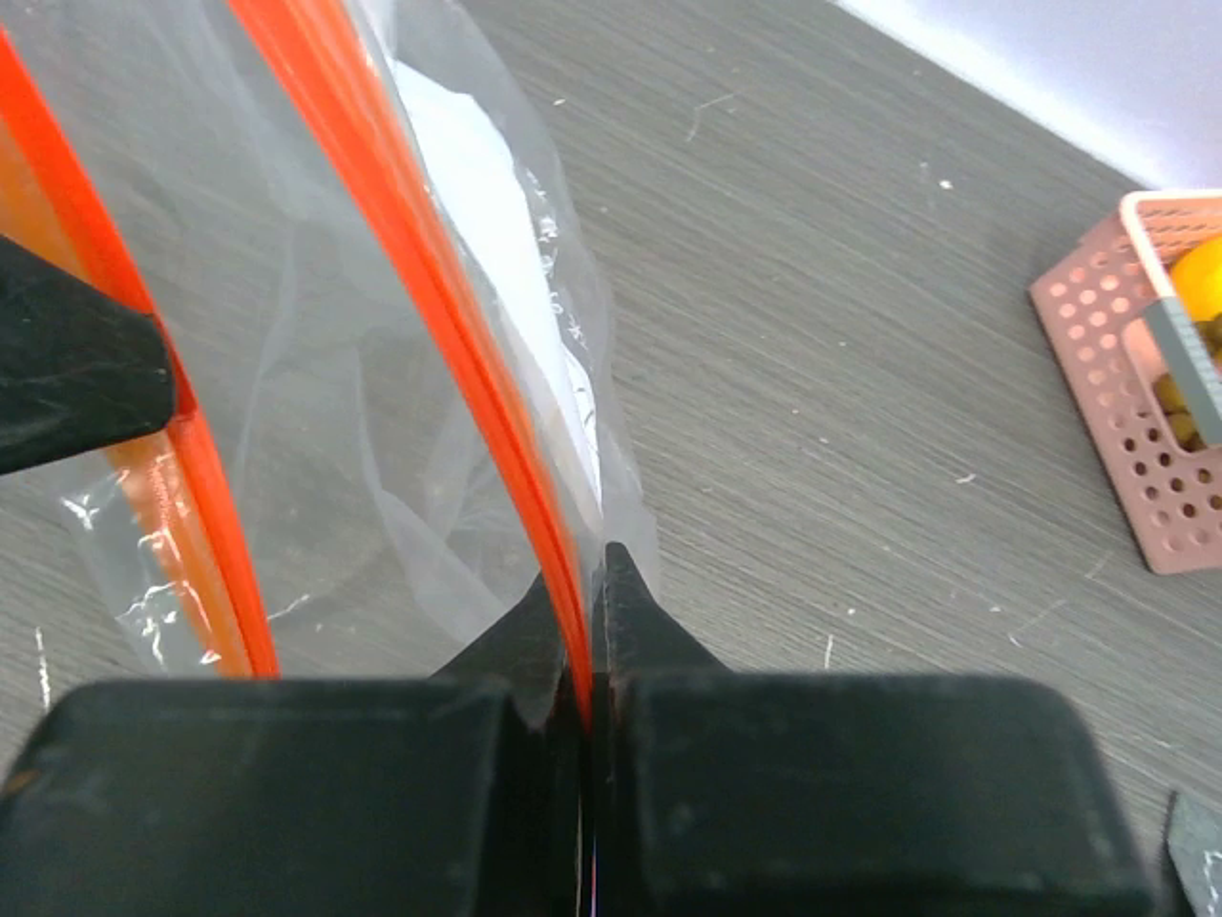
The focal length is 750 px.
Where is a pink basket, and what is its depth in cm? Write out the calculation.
Pixel: (1093, 297)
Edge pixels: (1126, 195), (1126, 516)
Apparent size = 516 - 195 = 321 px
Real size ≈ 17.9 cm
Distance from the camera = focal length · real size / apparent size = 750 · 17.9 / 321 = 41.8 cm
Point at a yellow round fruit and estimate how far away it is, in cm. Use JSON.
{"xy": [1198, 272], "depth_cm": 45.2}
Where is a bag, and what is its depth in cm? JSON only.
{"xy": [340, 258], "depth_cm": 36.9}
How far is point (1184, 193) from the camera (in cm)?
41.6
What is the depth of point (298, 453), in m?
0.340
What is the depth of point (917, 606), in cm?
38.2
